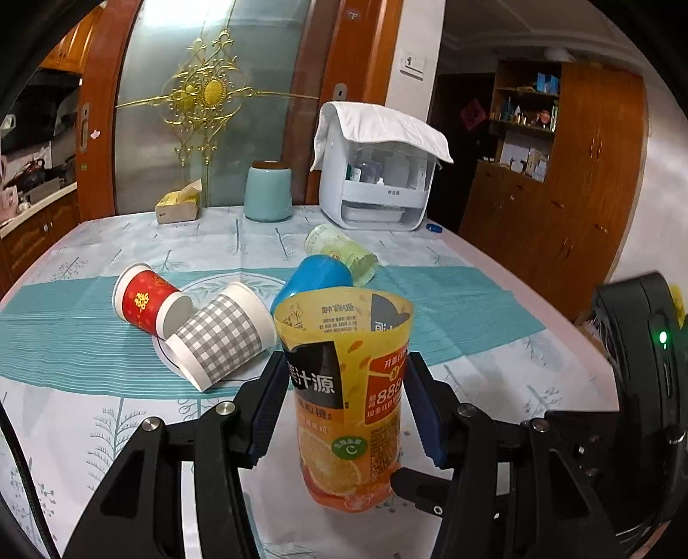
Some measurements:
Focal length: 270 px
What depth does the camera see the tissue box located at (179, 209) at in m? 0.498 m.
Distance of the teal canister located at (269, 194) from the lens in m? 0.536 m.
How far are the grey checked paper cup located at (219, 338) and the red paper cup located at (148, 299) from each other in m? 0.098 m.
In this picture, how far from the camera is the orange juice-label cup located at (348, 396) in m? 0.096 m.
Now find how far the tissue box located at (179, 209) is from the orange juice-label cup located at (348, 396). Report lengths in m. 0.594 m.
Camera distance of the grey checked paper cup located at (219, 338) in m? 0.190 m.
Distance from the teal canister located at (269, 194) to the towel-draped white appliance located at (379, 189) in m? 0.240 m.
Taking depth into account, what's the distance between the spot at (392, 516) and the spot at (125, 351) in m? 0.290 m.
